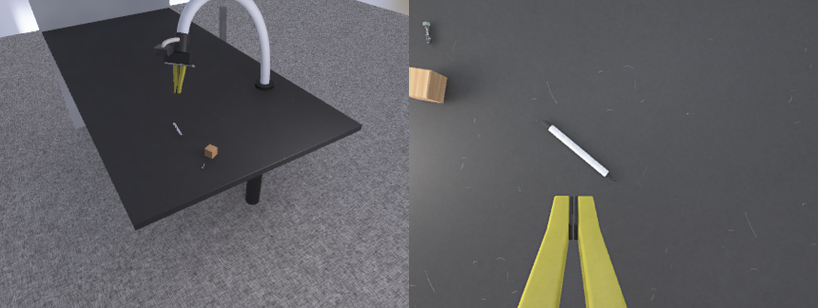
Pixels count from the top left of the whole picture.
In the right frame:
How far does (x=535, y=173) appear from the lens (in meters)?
0.31

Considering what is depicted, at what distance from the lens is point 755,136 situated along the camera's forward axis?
32.5cm

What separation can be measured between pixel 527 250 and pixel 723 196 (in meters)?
0.25

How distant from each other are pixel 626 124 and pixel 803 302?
0.976 feet

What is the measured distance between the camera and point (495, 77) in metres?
0.30

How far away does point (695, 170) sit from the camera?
320 millimetres

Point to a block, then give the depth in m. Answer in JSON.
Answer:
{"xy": [423, 85], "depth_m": 0.263}

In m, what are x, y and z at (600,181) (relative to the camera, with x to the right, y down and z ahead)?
(-0.017, 0.034, 0.313)

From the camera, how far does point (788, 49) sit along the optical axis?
32.6cm

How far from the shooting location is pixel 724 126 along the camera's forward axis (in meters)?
0.32

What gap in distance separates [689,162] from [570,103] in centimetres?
16.2

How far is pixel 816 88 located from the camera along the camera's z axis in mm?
329

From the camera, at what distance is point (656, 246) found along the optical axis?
0.32 m

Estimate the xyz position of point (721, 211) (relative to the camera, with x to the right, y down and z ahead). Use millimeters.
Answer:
(128, 69, 324)

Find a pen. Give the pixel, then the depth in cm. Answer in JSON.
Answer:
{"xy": [578, 150], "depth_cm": 30.2}

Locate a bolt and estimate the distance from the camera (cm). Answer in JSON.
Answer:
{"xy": [427, 31], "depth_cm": 28.8}
